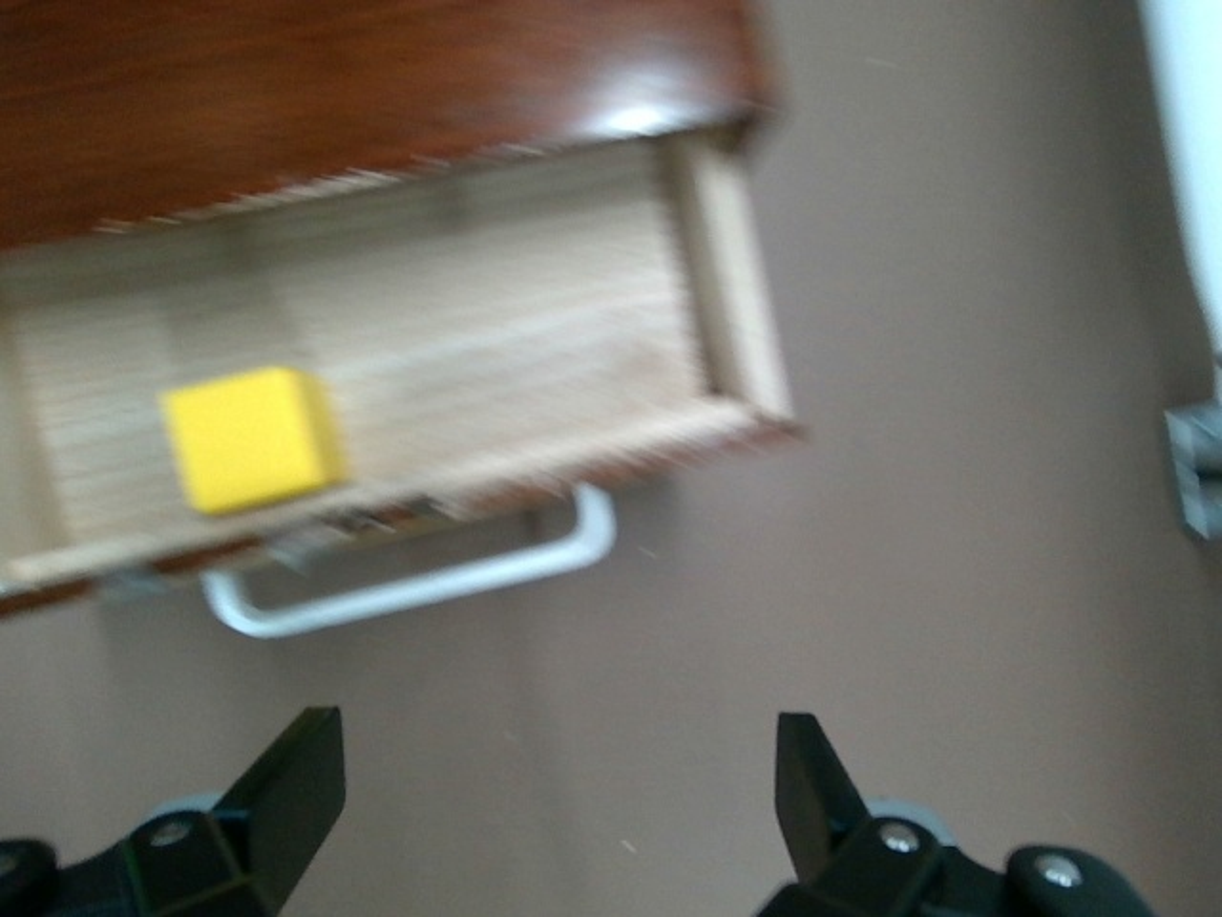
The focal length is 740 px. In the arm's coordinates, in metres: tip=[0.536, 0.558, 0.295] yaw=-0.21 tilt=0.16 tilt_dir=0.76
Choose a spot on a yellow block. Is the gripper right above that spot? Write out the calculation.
Yellow block: at (254, 440)
Going straight down, the gripper lands at: (551, 564)
Gap right in the picture ≈ -0.113 m
Gap up in the picture ≈ 0.071 m
Picture right, in the arm's axes = (cos(yaw), sin(yaw)) = (cos(-0.21), sin(-0.21)) = (0.978, -0.208)
Picture up, in the arm's axes = (-sin(yaw), cos(yaw)) = (0.208, 0.978)
Move = gap right × picture right + gap up × picture up = -0.113 × (0.978, -0.208) + 0.071 × (0.208, 0.978) = (-0.096, 0.093) m
Target = tip + move = (0.536, 0.558) + (-0.096, 0.093) = (0.440, 0.651) m
Distance to move = √((-0.096)² + 0.093²) = 0.134 m
Lined up (within 0.02 m)? 0.134 ≥ 0.02, so no
